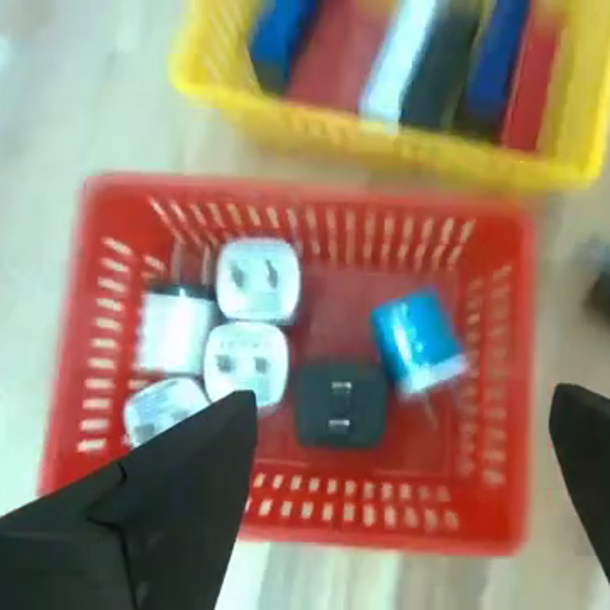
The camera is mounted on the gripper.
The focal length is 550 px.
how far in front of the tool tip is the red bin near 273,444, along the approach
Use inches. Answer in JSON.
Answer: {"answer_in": 3.7}
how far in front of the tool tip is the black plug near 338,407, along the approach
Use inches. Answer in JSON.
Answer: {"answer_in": 2.7}
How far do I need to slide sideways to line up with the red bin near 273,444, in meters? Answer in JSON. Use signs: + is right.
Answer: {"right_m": -0.046}
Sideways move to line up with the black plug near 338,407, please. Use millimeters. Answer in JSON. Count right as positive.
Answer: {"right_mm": -18}
